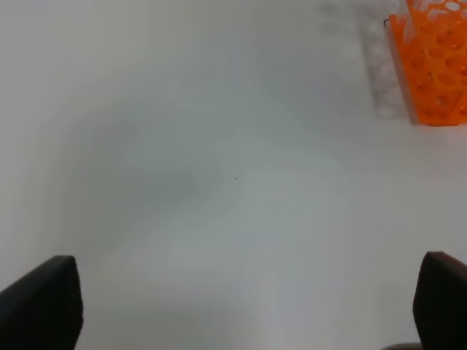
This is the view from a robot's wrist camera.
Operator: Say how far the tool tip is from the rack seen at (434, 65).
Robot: ~403 millimeters
